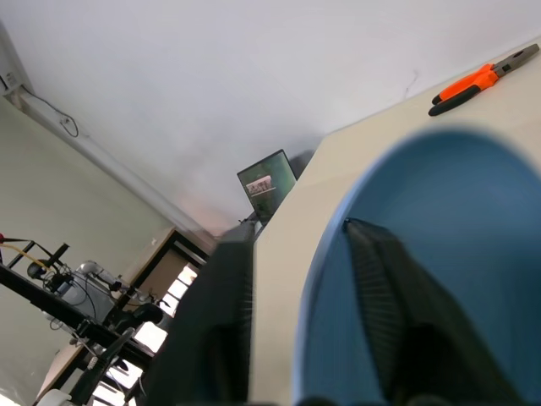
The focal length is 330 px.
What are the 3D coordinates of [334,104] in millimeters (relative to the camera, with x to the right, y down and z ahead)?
(155, -226, 759)

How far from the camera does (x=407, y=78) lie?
0.620 metres

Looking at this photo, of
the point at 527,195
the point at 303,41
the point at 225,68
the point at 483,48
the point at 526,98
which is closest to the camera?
the point at 527,195

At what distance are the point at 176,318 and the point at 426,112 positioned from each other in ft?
1.926

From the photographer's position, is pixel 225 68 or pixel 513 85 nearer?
pixel 513 85

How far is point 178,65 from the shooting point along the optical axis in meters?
0.938

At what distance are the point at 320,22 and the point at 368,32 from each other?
0.304 ft

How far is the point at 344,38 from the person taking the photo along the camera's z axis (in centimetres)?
62.0

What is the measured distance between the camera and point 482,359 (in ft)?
0.197

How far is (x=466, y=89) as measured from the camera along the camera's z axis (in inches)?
19.07

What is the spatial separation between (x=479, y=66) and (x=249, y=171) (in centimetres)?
70.5

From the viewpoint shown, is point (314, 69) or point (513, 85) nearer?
point (513, 85)

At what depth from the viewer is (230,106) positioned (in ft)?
3.151

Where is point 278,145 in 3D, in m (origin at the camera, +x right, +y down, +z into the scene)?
(0.036, -0.172, 0.979)

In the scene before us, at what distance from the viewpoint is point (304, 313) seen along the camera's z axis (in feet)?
0.295

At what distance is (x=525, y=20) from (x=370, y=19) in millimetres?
219

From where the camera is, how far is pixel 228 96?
0.931 metres

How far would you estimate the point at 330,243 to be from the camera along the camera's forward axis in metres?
0.096

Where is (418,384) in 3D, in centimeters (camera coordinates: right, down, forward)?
(3.0, 3.6, 6.6)

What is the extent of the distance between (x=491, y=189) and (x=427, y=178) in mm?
35

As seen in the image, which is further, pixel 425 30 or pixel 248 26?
pixel 248 26

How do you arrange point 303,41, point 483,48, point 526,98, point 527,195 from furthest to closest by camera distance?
1. point 303,41
2. point 483,48
3. point 526,98
4. point 527,195

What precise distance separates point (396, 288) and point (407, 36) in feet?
2.012
